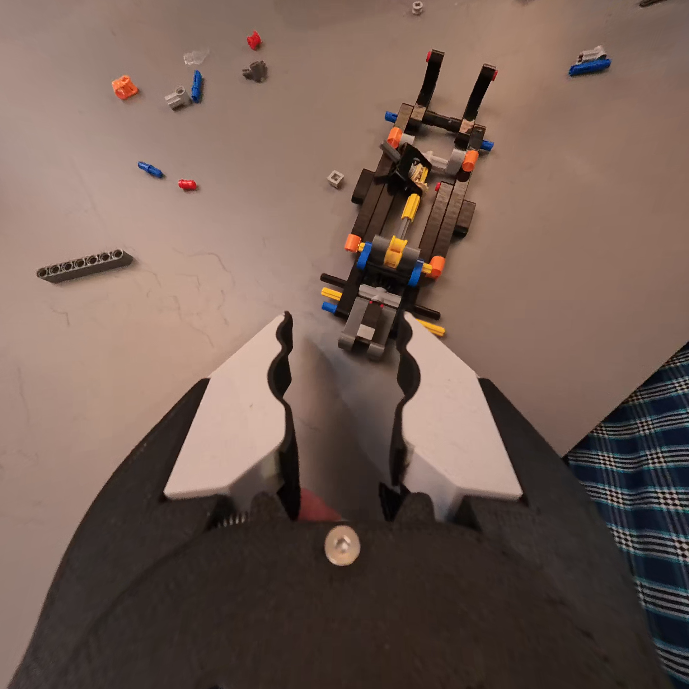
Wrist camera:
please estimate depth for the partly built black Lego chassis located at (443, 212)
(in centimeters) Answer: Somewhere near 17.2 cm.
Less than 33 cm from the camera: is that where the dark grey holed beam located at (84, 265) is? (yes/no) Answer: Yes.
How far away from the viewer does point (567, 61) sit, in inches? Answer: The depth is 7.9 in.
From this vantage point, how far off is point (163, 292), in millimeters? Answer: Point (163, 292) sits about 180 mm away.
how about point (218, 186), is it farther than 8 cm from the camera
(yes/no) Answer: Yes.
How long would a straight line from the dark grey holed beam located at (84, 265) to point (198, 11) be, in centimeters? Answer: Looks like 23.1 cm.
